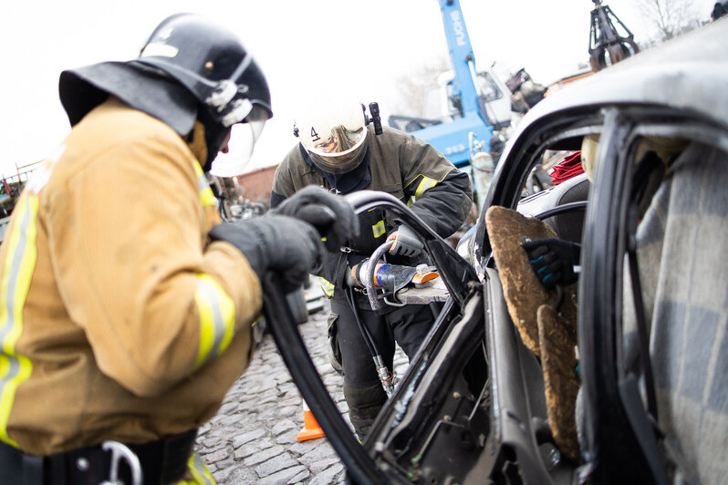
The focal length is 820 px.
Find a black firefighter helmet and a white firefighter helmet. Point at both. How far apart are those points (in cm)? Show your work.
Black firefighter helmet: at (179, 81), depth: about 170.5 cm
White firefighter helmet: at (334, 136), depth: about 285.5 cm
Gap in the image plane: about 28.3 cm
Depth gap = 285.5 - 170.5 = 115.0 cm
Straight-line distance = sqrt(gap in the image plane^2 + depth gap^2) = sqrt(28.3^2 + 115.0^2) = 118.4 cm
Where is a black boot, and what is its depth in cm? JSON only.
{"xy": [364, 407], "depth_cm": 290.1}
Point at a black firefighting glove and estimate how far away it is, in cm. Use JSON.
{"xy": [275, 246], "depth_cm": 159.9}
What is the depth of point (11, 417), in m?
1.567
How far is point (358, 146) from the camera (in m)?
2.859
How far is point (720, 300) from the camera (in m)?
1.573
